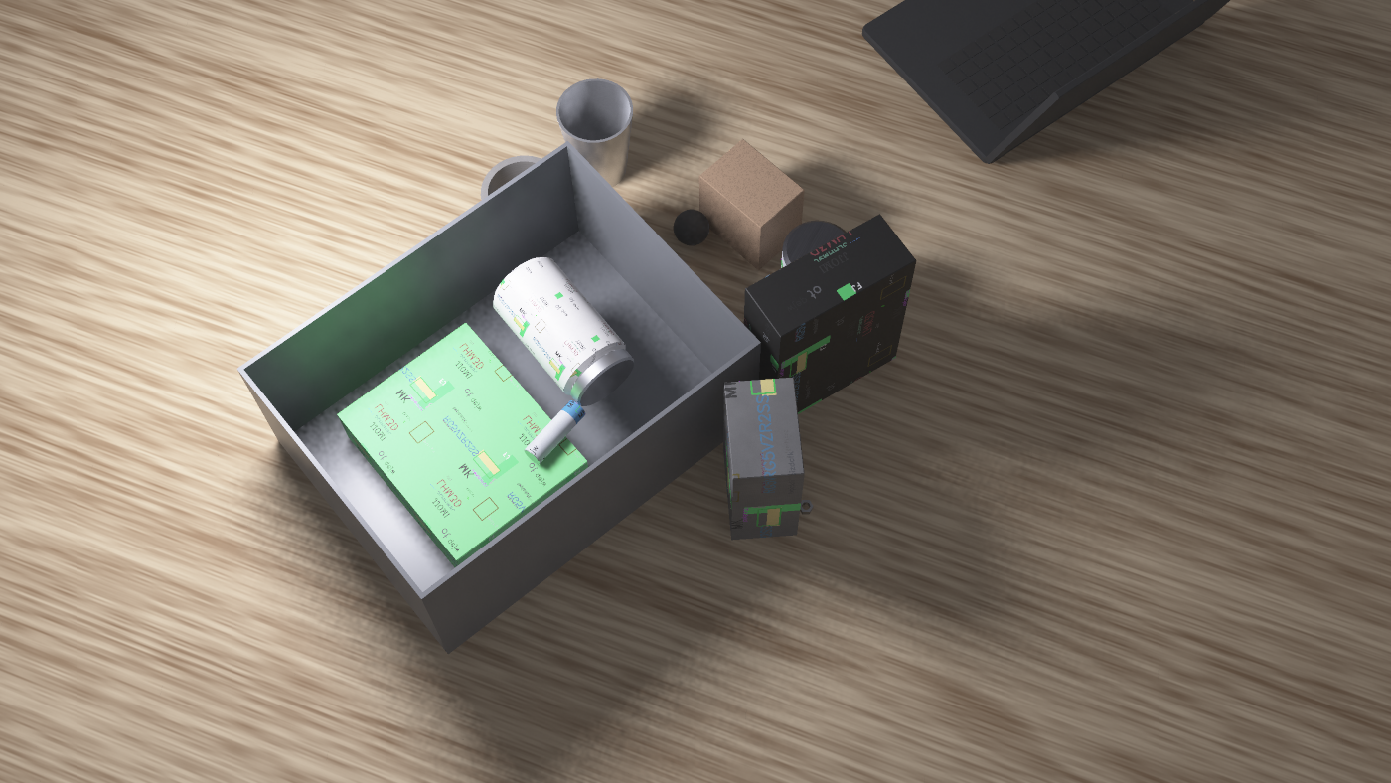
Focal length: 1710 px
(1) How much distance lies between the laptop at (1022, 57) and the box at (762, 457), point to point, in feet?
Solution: 2.2 ft
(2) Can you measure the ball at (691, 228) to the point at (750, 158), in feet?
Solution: 0.3 ft
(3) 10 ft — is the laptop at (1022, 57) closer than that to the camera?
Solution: yes
